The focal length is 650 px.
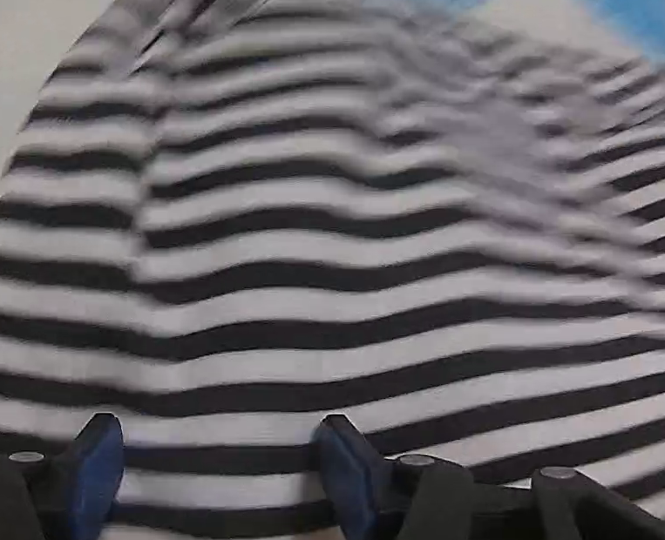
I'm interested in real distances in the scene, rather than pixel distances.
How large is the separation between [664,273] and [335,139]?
0.14 meters

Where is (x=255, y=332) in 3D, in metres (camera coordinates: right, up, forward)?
(-0.020, -0.016, 0.167)

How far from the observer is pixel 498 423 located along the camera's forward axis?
0.17 metres

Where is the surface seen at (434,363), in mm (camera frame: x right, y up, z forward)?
(28, -25, 176)

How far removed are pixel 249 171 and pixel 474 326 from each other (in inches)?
3.20

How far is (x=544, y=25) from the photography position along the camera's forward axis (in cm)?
29.4

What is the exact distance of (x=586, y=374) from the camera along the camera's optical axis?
7.55 inches

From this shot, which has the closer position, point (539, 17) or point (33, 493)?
point (33, 493)

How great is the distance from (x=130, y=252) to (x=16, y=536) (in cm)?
10.8

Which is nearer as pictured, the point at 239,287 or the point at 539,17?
the point at 239,287

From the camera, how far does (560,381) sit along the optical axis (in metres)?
0.19

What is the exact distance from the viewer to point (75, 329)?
15.4 cm

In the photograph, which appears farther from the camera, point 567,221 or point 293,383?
point 567,221

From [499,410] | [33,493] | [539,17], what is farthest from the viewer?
[539,17]

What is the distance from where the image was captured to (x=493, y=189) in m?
0.22

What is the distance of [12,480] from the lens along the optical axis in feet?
0.28

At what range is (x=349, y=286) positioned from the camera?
0.604ft

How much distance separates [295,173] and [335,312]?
0.05m

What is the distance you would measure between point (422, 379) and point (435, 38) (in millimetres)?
154

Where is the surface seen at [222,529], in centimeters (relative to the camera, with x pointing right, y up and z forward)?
(-2.4, -6.0, 14.1)

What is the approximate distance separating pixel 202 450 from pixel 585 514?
0.09 meters

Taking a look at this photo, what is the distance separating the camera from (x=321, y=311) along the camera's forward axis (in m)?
0.18

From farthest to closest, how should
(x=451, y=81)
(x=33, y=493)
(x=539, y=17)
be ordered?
(x=539, y=17) → (x=451, y=81) → (x=33, y=493)
